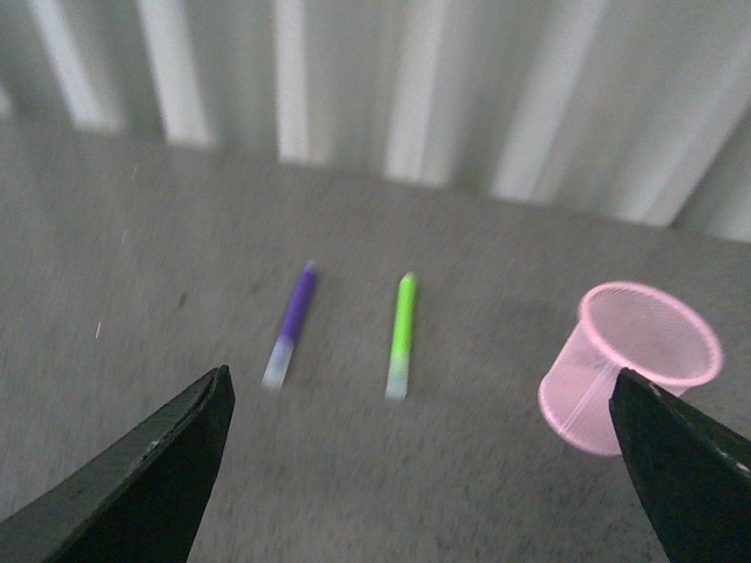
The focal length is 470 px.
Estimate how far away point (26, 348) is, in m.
0.376
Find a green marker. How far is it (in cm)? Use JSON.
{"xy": [407, 286], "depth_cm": 45.8}
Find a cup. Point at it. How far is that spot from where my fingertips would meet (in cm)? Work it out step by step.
Where the fingertips would meet: pixel (416, 386), depth ≈ 10.2 cm
Cup: pixel (631, 325), depth ≈ 35.6 cm
Ahead = object depth − fingertip depth = 35.6 − 10.2 = 25.4 cm
Right of the fingertips ≈ 18.7 cm
Down from the fingertips ≈ 0.7 cm
Straight-line distance = √(ahead² + right² + down²) = √(25.4² + 18.7² + 0.7²) = 31.5 cm
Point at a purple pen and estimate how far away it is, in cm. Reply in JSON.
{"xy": [277, 366], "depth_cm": 38.1}
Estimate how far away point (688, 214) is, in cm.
64.7
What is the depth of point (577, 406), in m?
0.338
